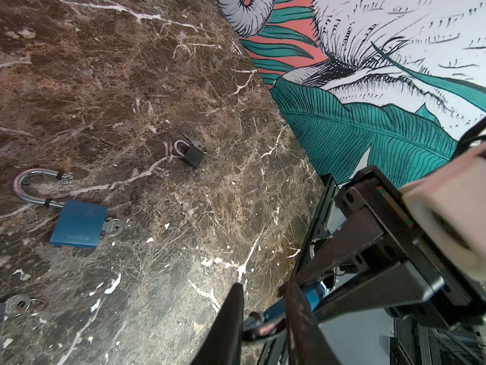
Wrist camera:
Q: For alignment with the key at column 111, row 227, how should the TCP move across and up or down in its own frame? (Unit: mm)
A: left by 178, then down by 74
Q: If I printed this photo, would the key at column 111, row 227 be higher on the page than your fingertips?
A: yes
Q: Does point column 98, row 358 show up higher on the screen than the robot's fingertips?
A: no
